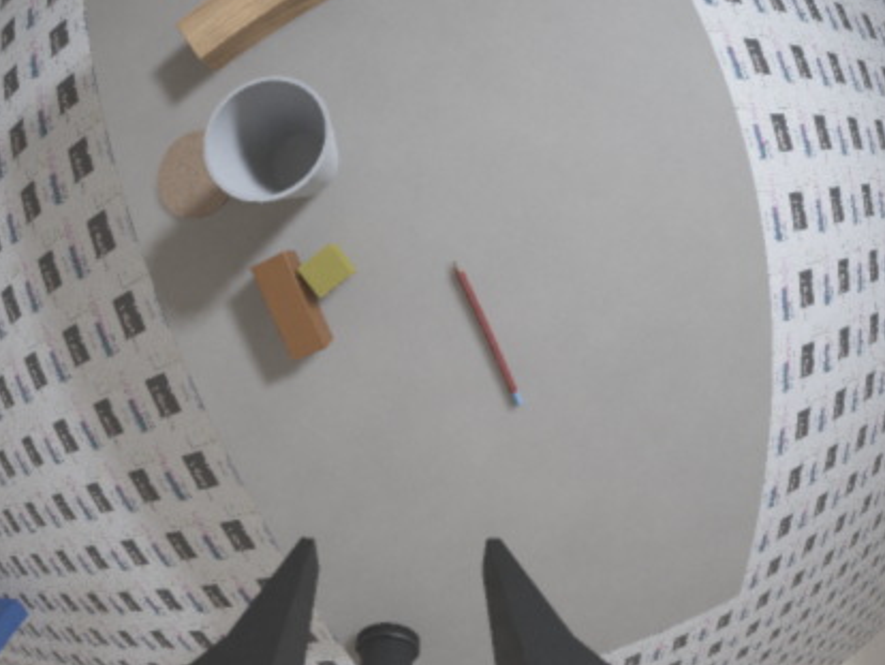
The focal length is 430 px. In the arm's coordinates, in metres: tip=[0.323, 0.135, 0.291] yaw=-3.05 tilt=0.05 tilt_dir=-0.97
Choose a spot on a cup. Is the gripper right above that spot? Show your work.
Cup: pixel (270, 142)
Where the gripper would land: (408, 340)
Error right in the picture ~ -0.116 m
Error up in the picture ~ 0.180 m
Picture right, in the arm's axes = (cos(yaw), sin(yaw)) = (cos(-3.05), sin(-3.05)) = (-0.996, -0.091)
Picture up, in the arm's axes = (-sin(yaw), cos(yaw)) = (0.091, -0.996)
Move = error right * picture right + error up * picture up = -0.116 * (-0.996, -0.091) + 0.180 * (0.091, -0.996) = (0.132, -0.169) m
New position = tip + move = (0.323, 0.135) + (0.132, -0.169) = (0.455, -0.034) m
Length of the move = sqrt(0.132**2 + (-0.169)**2) = 0.214 m
Lined up (within 0.02 m)? 0.214 >= 0.02, so no
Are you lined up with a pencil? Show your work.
Pencil: pixel (488, 334)
Where the gripper would land: (408, 340)
Error right in the picture ~ 0.071 m
Error up in the picture ~ 0.008 m
Picture right, in the arm's axes = (cos(yaw), sin(yaw)) = (cos(-3.05), sin(-3.05)) = (-0.996, -0.091)
Picture up, in the arm's axes = (-sin(yaw), cos(yaw)) = (0.091, -0.996)
Move = error right * picture right + error up * picture up = 0.071 * (-0.996, -0.091) + 0.008 * (0.091, -0.996) = (-0.070, -0.014) m
New position = tip + move = (0.323, 0.135) + (-0.070, -0.014) = (0.253, 0.121) m
Length of the move = sqrt((-0.070)**2 + (-0.014)**2) = 0.071 m
Lined up (within 0.02 m)? 0.071 >= 0.02, so no
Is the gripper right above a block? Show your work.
Block: pixel (328, 270)
Where the gripper would land: (408, 340)
Error right in the picture ~ -0.064 m
Error up in the picture ~ 0.066 m
Picture right, in the arm's axes = (cos(yaw), sin(yaw)) = (cos(-3.05), sin(-3.05)) = (-0.996, -0.091)
Picture up, in the arm's axes = (-sin(yaw), cos(yaw)) = (0.091, -0.996)
Move = error right * picture right + error up * picture up = -0.064 * (-0.996, -0.091) + 0.066 * (0.091, -0.996) = (0.070, -0.060) m
New position = tip + move = (0.323, 0.135) + (0.070, -0.060) = (0.393, 0.075) m
Length of the move = sqrt(0.070**2 + (-0.060)**2) = 0.092 m
Lined up (within 0.02 m)? 0.092 >= 0.02, so no
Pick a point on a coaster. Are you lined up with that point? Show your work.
Coaster: pixel (189, 178)
Where the gripper would land: (408, 340)
Error right in the picture ~ -0.204 m
Error up in the picture ~ 0.161 m
Picture right, in the arm's axes = (cos(yaw), sin(yaw)) = (cos(-3.05), sin(-3.05)) = (-0.996, -0.091)
Picture up, in the arm's axes = (-sin(yaw), cos(yaw)) = (0.091, -0.996)
Move = error right * picture right + error up * picture up = -0.204 * (-0.996, -0.091) + 0.161 * (0.091, -0.996) = (0.218, -0.142) m
New position = tip + move = (0.323, 0.135) + (0.218, -0.142) = (0.541, -0.007) m
Length of the move = sqrt(0.218**2 + (-0.142)**2) = 0.260 m
Lined up (within 0.02 m)? 0.260 >= 0.02, so no
